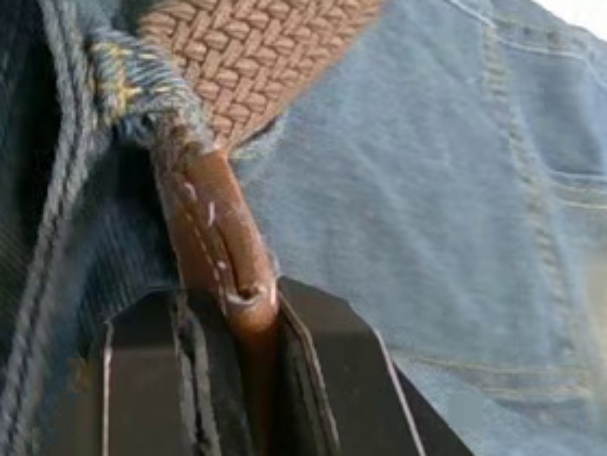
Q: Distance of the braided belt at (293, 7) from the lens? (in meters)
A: 0.151 m.
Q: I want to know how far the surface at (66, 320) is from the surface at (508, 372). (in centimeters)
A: 17.8 cm.
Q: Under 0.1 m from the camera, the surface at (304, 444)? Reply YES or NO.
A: YES.
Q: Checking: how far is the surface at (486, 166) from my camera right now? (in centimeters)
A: 30.9 cm.
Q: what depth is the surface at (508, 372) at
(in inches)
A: 10.3 in.
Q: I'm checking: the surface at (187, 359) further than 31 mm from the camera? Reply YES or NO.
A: YES.
